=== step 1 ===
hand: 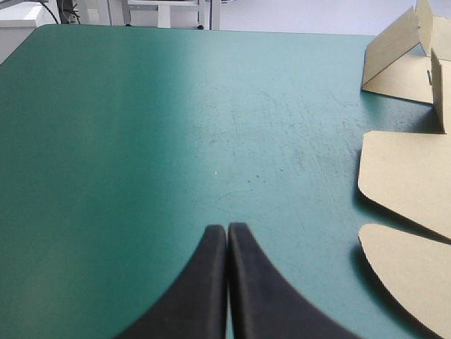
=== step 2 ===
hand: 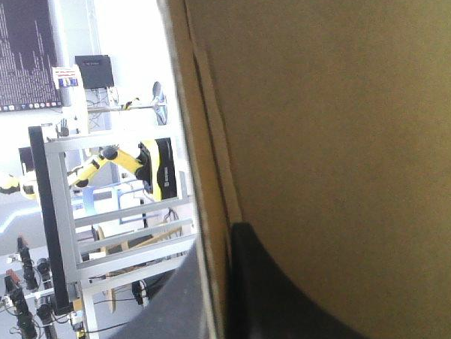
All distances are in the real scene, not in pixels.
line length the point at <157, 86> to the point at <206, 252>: 123.5 inches
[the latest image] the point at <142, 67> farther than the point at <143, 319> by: 143.1 inches
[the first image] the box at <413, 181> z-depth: 16.6 inches
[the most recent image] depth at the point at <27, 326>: 64.9 inches
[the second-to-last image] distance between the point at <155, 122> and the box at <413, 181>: 12.5 inches
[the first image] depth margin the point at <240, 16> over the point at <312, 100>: 81.9 inches
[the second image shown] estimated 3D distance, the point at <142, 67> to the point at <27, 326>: 105.3 inches
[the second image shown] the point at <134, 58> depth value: 152.6 inches
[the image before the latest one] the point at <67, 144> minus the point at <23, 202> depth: 2.8 inches
